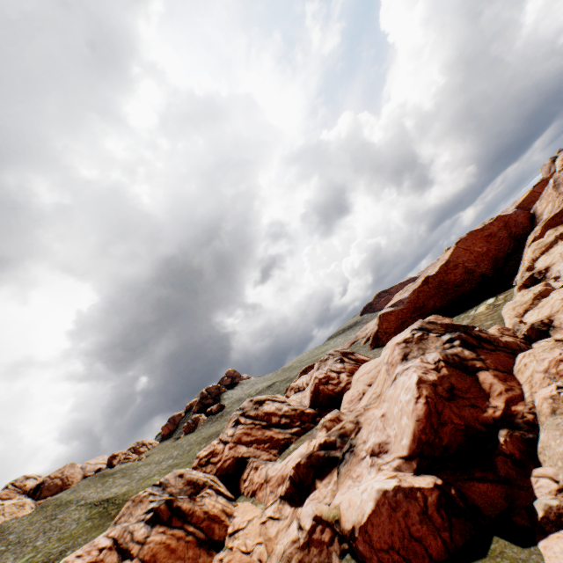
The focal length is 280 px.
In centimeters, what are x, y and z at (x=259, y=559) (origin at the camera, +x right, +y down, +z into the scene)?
(-137, 1773, 1792)

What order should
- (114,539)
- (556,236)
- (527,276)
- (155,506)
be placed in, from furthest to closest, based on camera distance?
(556,236) > (527,276) > (155,506) > (114,539)

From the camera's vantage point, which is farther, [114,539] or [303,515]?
[114,539]

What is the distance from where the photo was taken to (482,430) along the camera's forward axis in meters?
15.0

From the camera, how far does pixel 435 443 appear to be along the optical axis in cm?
1527

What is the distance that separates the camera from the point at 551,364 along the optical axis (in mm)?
15133

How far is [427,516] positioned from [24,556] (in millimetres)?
57268

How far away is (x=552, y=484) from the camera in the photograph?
11414mm

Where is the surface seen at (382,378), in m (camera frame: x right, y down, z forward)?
(9.12, 8.81, 25.50)

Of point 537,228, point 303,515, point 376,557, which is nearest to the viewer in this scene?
point 376,557

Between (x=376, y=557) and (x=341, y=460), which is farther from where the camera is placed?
(x=341, y=460)

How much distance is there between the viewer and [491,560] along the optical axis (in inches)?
423

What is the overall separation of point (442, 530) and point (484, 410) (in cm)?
648

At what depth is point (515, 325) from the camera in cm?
2456

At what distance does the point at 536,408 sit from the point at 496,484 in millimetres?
4555

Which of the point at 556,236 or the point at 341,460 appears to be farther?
the point at 556,236

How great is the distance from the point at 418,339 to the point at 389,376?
12.8 feet

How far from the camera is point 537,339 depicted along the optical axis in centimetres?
2217

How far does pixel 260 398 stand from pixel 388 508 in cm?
3055

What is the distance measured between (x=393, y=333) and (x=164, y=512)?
45.6 meters

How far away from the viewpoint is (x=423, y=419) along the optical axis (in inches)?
609

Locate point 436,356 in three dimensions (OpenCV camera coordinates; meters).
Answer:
(10.87, 5.26, 19.70)

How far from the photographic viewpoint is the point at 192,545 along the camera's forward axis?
833 inches
